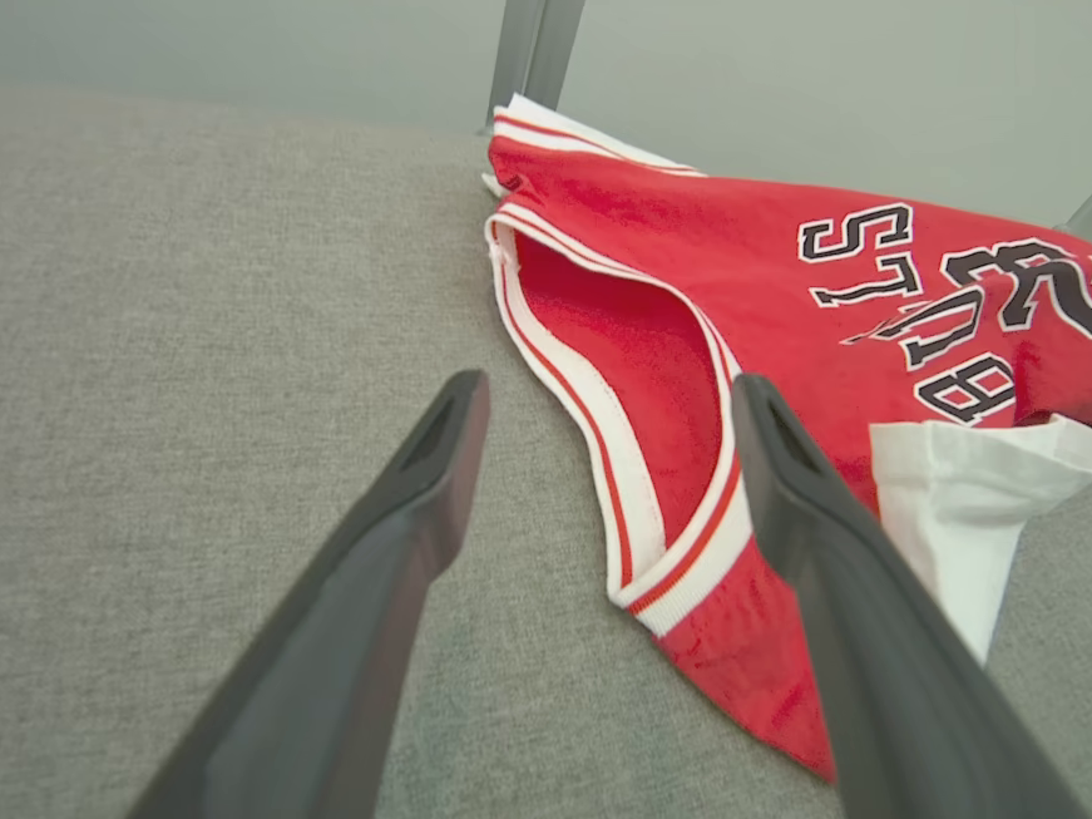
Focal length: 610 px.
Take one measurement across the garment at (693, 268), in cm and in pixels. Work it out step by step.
True span ≈ 26.2 cm
Edges: (513, 102), (1011, 561)
Apparent span = √((1011 - 513)² + (561 - 102)²) = 677 px
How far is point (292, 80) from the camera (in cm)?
57.8
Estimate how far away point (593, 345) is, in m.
0.235
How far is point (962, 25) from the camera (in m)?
0.726
